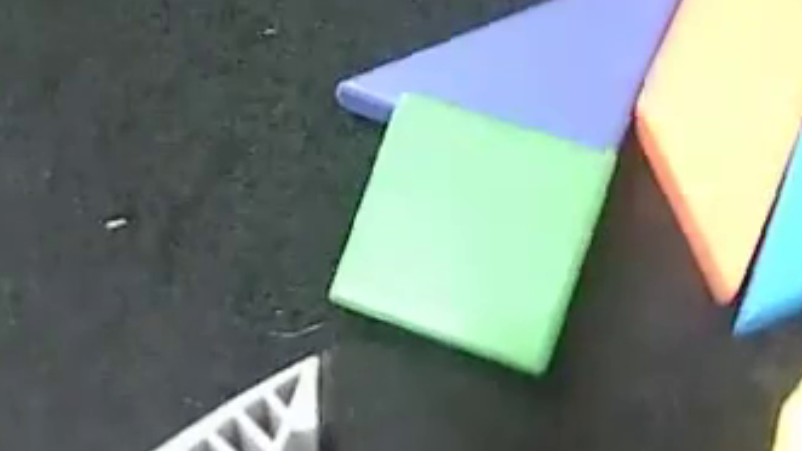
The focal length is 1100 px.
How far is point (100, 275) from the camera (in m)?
0.179
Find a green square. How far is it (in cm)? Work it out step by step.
Position in the image: (478, 209)
Edges: (365, 193), (581, 265)
Size in the image = sqrt((581 - 365)^2 + (265 - 193)^2) = 228 px
Actual size ≈ 3.4 cm
Depth = focal length * actual size / size in the image = 1100 * 3.4 / 228 = 16.4 cm
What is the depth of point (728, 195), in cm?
16.6
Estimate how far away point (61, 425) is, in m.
0.169
